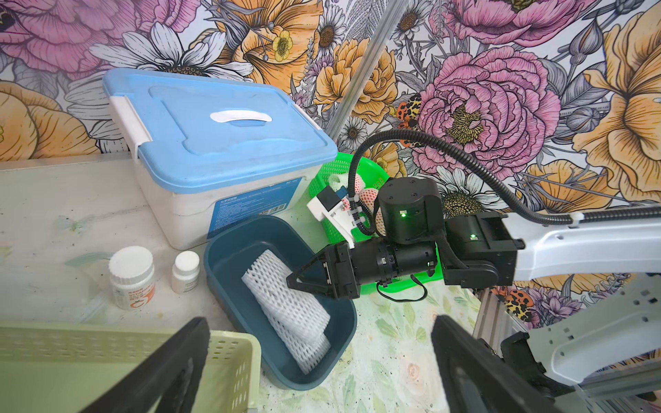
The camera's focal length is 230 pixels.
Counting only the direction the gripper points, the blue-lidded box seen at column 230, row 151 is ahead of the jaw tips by 262 mm.
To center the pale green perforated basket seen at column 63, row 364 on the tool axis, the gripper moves 282 mm left and 176 mm down.
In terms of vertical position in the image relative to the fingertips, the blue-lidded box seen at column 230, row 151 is further up.
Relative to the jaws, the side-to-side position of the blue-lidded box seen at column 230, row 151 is 132 mm left.
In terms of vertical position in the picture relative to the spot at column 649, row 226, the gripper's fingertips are further down.
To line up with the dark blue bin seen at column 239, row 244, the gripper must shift left.
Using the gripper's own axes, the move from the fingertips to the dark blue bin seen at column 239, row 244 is 151 mm left, 169 mm down and 278 mm forward.
